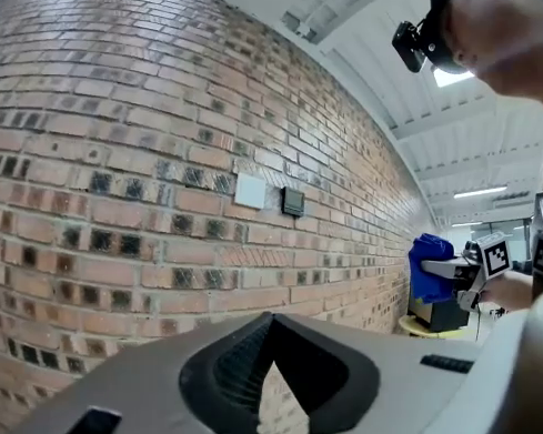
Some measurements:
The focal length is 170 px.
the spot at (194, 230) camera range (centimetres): 37
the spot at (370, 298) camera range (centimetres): 85
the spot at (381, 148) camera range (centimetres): 127
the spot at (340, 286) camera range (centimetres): 67
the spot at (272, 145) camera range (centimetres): 55
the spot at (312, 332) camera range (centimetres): 8
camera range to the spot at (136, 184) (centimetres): 31
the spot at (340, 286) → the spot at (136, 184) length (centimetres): 80
